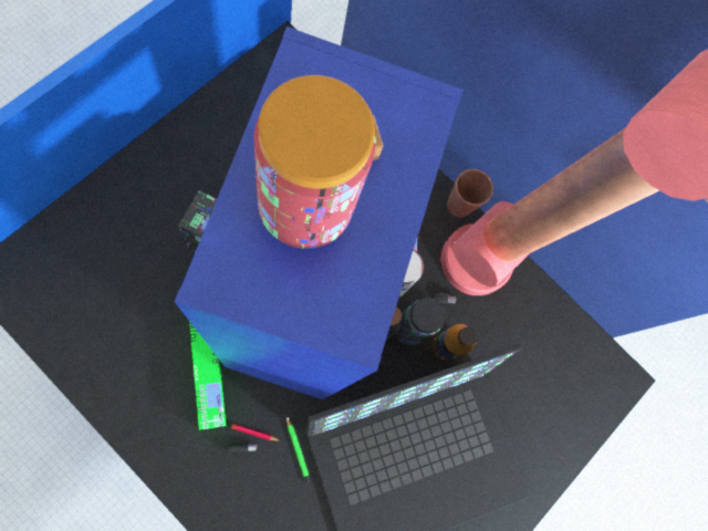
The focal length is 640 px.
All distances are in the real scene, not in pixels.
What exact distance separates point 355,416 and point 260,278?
1.785ft

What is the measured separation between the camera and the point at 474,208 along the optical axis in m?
1.149

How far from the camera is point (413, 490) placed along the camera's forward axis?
42.36 inches

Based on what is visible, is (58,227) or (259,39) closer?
(58,227)

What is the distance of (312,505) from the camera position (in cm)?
106.2

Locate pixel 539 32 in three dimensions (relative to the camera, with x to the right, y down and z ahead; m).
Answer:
(0.314, -0.395, 1.087)

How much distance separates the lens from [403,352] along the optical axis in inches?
45.01

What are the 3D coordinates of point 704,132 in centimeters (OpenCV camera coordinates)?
(29.3, -11.2, 53.7)

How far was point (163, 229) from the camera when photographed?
1.143 meters

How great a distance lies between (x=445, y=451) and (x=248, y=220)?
69.8 centimetres

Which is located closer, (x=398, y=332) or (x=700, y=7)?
(x=700, y=7)

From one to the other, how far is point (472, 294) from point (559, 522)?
3.056ft

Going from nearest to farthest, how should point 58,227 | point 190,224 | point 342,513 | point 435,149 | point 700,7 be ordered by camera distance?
point 435,149 → point 700,7 → point 190,224 → point 342,513 → point 58,227

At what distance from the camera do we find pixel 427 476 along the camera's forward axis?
1084 mm

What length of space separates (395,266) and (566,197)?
326 millimetres

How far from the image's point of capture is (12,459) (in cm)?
162.2

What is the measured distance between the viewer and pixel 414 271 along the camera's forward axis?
1.054m
